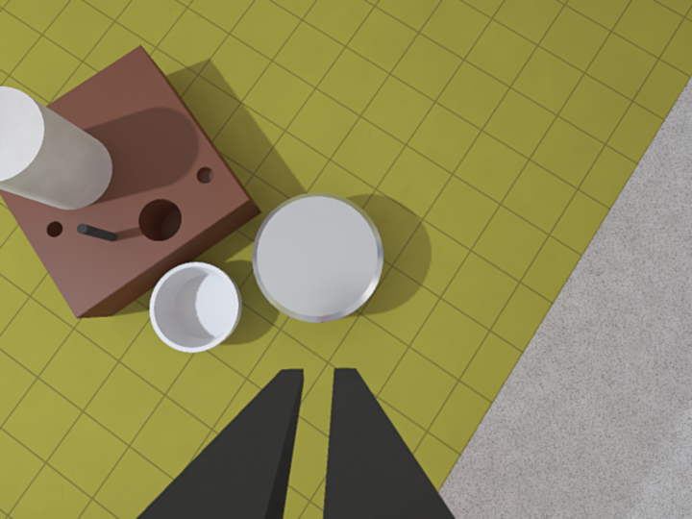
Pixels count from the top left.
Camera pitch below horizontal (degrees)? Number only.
83
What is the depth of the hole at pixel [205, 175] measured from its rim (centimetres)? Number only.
0.6
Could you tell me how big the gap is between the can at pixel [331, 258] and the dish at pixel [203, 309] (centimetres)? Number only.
1.7
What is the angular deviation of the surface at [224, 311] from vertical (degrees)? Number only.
90
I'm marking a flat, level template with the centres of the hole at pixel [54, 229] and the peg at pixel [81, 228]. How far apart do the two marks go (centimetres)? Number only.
3.9
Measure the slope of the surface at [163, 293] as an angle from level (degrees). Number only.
83
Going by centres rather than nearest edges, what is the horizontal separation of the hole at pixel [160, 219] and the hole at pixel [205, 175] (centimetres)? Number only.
4.1
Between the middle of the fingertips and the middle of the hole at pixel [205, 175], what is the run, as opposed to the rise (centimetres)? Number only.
13.6
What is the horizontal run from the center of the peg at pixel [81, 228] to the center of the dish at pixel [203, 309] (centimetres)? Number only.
6.6
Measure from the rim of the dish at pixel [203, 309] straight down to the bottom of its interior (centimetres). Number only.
2.0
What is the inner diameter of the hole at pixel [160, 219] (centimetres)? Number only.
2.8
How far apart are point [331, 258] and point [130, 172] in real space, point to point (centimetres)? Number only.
14.4
